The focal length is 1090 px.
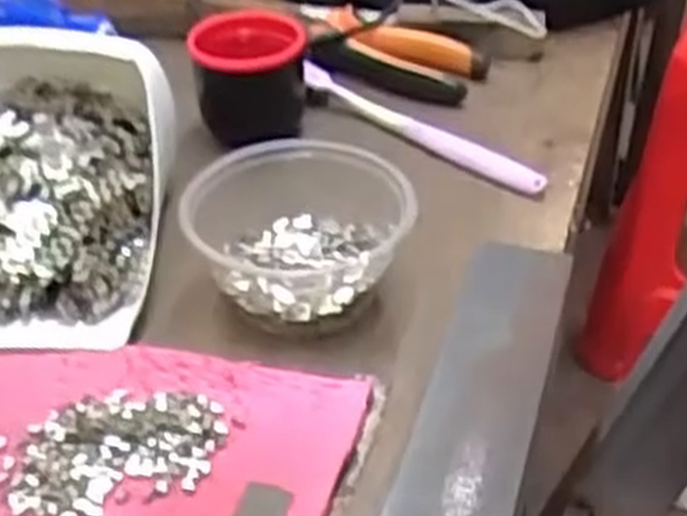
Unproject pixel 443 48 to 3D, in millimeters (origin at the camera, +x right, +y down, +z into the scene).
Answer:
(65, -135, 712)

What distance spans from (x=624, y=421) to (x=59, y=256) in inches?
24.69

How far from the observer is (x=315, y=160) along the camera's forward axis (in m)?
0.549

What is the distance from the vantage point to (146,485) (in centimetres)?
42.4

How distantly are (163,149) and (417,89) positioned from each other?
0.181m

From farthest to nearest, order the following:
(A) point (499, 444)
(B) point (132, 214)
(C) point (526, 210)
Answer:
(C) point (526, 210) → (B) point (132, 214) → (A) point (499, 444)

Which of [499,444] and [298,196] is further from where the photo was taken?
[298,196]

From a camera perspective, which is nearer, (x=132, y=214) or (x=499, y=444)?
(x=499, y=444)

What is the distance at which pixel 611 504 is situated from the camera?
1.097m

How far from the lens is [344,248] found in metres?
0.543

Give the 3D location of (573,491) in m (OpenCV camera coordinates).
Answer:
(0.238, 0.240, 1.108)

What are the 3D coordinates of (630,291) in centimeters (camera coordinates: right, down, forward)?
(37.5, 4.4, 141.5)

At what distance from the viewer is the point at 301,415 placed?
17.96 inches

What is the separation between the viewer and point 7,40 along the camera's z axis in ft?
1.805

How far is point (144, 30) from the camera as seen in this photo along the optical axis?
2.518 feet

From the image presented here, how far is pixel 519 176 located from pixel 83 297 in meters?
0.244

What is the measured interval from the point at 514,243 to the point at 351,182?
8.9cm

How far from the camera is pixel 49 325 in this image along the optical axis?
0.501 m

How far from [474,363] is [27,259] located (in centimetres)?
21.3

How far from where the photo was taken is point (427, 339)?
0.505 metres

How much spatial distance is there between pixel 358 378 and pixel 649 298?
101.6 cm

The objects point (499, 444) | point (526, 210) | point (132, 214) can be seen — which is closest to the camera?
point (499, 444)
